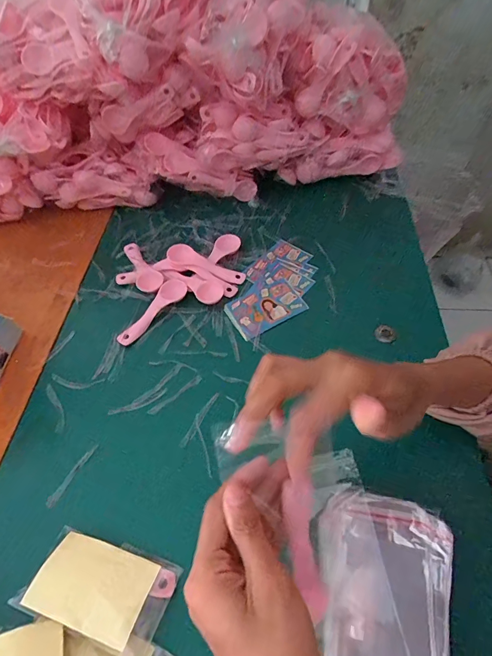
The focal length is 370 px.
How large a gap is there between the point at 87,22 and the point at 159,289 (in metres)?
0.310

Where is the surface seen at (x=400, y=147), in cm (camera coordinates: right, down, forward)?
(24.2, -28.3, 58.2)

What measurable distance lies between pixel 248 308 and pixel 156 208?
256 millimetres

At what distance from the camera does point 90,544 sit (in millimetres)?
326

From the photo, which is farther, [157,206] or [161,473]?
[157,206]

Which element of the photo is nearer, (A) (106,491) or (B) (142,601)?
(B) (142,601)

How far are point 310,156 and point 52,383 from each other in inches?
19.08

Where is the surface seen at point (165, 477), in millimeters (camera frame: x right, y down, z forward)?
(-80, 148, 368)

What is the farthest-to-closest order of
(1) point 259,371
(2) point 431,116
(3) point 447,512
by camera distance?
1. (2) point 431,116
2. (3) point 447,512
3. (1) point 259,371

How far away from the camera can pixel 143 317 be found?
18.71 inches

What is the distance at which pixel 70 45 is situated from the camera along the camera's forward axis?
1.515 feet

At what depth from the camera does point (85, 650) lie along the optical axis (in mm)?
276

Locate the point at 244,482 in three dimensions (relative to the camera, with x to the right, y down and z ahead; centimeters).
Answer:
(-0.1, 9.4, 22.6)

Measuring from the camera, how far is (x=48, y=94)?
0.481 m

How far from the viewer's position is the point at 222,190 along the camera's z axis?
596 mm

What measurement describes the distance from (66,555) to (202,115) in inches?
22.03

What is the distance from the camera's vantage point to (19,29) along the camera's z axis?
17.79 inches

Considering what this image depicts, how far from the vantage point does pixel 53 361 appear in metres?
0.455

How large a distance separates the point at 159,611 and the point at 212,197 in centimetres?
52.7

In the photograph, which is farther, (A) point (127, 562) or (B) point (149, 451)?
(B) point (149, 451)

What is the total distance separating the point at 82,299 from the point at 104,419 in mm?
189

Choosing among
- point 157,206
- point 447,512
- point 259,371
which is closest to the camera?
point 259,371

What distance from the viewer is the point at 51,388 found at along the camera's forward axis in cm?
43.0
